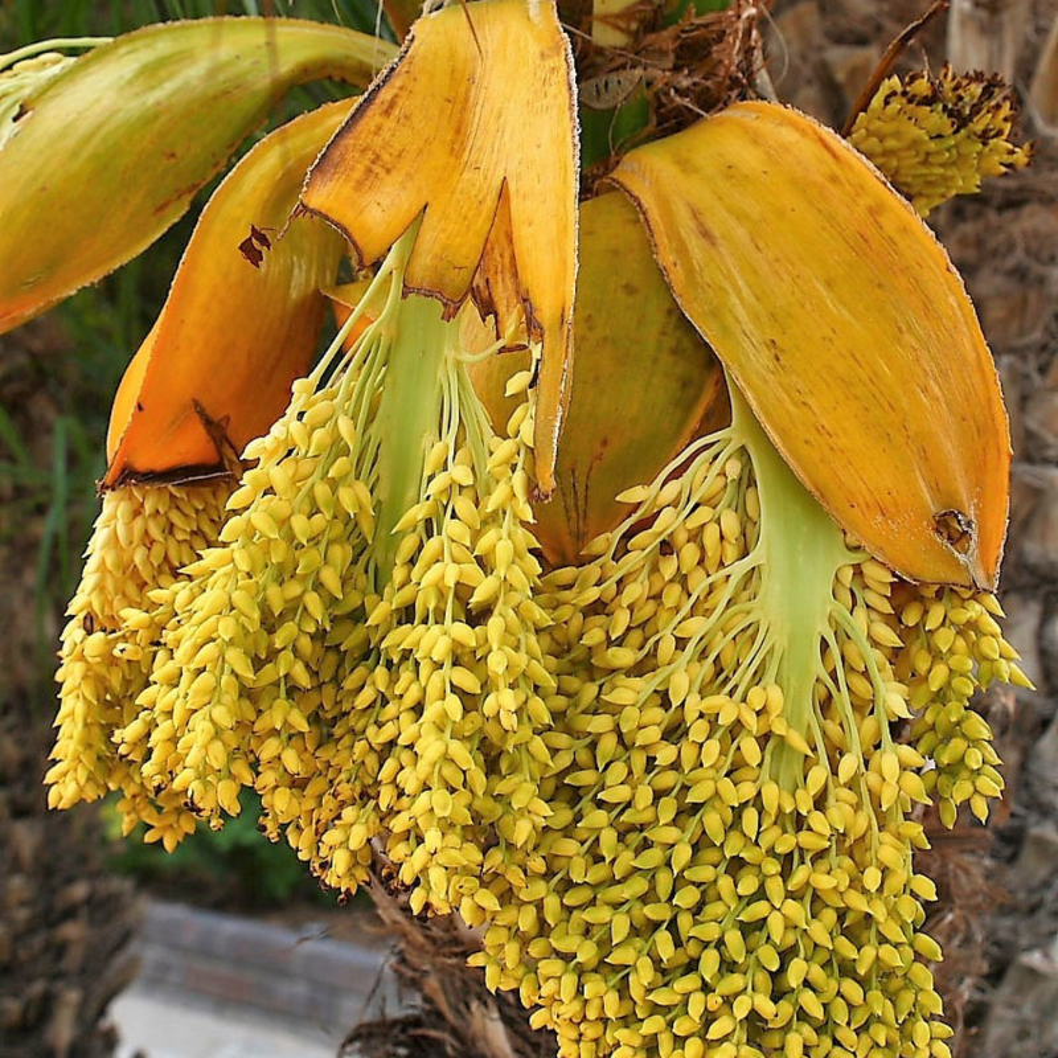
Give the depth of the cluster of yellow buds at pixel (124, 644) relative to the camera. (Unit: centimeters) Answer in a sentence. The camera is 75.5cm from the cluster of yellow buds at pixel (124, 644).
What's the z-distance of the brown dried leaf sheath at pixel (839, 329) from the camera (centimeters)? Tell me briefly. Around 71.2cm.
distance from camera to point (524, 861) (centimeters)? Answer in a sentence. The camera is 67.9cm from point (524, 861).
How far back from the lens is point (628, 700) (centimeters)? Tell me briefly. Depth: 69.4cm.
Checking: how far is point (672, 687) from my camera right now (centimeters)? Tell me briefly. Maybe 69.4cm.
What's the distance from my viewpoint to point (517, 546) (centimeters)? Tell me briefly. Maybe 67.0cm.
